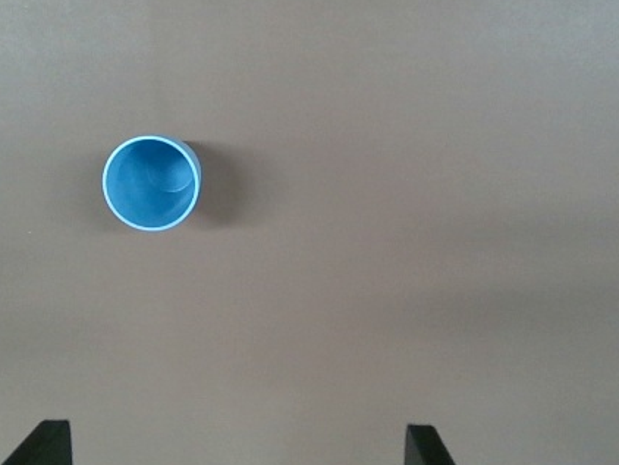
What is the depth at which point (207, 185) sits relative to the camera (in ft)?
1.854

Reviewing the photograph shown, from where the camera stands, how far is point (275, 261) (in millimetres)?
586

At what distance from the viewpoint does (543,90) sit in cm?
55.8

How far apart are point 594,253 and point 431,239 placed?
17.0cm

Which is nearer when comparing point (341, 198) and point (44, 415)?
point (341, 198)

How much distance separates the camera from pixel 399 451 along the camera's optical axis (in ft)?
2.109

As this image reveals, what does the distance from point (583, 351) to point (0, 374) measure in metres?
0.632

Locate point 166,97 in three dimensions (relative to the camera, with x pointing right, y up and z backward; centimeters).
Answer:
(-13.9, 13.1, -54.3)

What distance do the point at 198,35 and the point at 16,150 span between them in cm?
21.4

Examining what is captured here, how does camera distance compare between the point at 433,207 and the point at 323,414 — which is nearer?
the point at 433,207

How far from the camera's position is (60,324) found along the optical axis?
592mm

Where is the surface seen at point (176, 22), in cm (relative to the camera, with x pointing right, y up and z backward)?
(-12.6, 19.8, -52.8)

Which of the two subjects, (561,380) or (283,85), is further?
(561,380)

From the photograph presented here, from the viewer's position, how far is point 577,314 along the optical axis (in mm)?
613

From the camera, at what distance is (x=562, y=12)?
1.778 feet

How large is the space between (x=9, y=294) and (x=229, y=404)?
263mm

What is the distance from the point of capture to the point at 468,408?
63.4cm

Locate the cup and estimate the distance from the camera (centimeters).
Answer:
(151, 184), 55.9 centimeters
